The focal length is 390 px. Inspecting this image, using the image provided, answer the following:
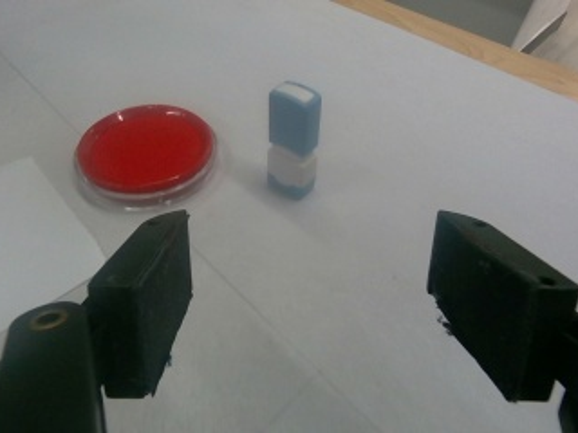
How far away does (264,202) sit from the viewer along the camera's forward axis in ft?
0.716

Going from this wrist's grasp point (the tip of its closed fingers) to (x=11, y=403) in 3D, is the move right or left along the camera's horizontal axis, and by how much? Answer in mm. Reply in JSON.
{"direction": "left", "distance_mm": 39}

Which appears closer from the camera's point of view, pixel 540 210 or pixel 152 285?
pixel 152 285

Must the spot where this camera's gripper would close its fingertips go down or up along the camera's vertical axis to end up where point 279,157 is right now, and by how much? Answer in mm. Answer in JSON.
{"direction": "up", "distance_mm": 37}

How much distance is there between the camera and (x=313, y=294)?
0.182 metres

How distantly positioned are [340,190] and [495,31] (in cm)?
154.4

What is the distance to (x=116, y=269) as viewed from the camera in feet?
0.232

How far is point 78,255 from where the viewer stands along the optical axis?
18.8cm

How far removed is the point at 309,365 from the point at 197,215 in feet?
0.319

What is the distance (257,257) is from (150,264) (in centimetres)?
12.2

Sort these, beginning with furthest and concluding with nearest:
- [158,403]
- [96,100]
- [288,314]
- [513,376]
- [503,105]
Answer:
[503,105] > [96,100] > [288,314] > [158,403] > [513,376]

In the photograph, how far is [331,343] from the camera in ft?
0.549

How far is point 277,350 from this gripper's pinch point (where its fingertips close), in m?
0.072

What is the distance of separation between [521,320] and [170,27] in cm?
37.2

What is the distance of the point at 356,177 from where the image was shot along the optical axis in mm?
235

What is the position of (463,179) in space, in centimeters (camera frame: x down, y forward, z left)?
(-2.2, 24.0, -10.5)

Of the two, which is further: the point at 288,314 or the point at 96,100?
the point at 96,100

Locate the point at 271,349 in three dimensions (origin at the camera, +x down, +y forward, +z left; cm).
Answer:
(5.6, 16.4, 0.7)

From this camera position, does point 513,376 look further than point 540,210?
No

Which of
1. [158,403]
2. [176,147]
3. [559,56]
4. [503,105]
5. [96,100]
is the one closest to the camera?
[158,403]

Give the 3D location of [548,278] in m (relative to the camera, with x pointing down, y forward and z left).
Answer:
(0.011, 0.069, -0.045)

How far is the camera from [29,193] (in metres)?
0.212

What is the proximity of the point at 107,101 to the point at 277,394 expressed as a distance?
22.9cm

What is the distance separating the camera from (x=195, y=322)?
170 mm

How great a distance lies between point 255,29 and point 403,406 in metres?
0.331

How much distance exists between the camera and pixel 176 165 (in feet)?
0.703

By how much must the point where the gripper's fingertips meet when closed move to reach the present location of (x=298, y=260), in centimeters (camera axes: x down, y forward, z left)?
(1.5, 8.2, 0.0)
